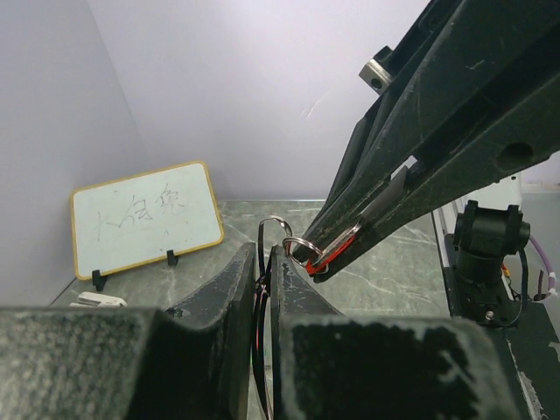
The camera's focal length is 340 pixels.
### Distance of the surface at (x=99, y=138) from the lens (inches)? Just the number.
31.0

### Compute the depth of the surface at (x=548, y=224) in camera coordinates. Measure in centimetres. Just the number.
62.1

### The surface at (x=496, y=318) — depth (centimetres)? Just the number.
46.8

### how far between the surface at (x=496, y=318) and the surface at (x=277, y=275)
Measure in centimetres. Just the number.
48.6

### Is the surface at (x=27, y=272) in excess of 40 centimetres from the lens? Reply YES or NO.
YES

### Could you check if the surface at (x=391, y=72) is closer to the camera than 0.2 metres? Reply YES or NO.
YES

